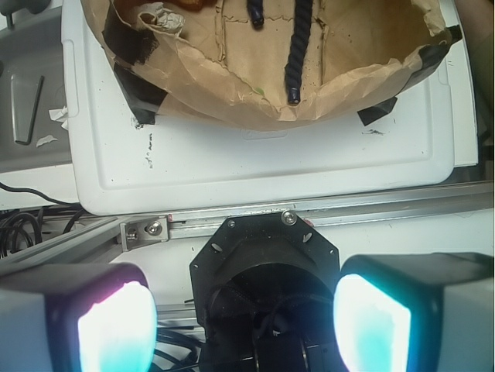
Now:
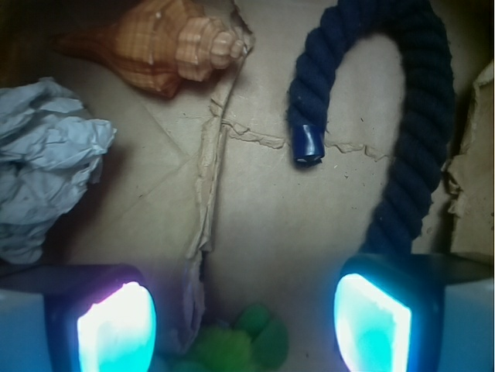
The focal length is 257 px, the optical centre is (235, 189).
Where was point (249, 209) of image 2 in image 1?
[238, 48]
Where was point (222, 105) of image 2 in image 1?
[221, 8]
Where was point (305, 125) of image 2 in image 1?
[254, 8]
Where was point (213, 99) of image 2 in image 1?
[217, 6]
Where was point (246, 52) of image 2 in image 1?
out of view
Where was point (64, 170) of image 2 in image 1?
[172, 31]
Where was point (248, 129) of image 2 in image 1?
[232, 16]
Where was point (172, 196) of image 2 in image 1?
[207, 47]
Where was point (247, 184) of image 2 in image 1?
[236, 38]
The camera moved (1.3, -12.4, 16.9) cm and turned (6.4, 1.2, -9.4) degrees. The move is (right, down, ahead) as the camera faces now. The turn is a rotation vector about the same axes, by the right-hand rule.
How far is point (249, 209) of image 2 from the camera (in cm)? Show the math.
Same point in image 1: (238, 48)
Lens distortion: small
Corrected for the turn = (238, 48) rotated by (-6.4, -1.2, 9.4) degrees = (252, 85)
Shift in y = 85 - 209 = -124 px
Pixels from centre = 85 - 189 = -104 px
Depth = (focal length * move down - pixels from centre * move ahead) / shift = (257 * (-12.4) - (-104) * 16.9) / (-124) = (-3186.8 - (-1757.6)) / (-124) = -1429.2 / (-124) = 11.5 cm
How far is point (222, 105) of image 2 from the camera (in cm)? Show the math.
Same point in image 1: (221, 8)
Lens distortion: too large to triangulate
Estimated depth ~ 10.7 cm
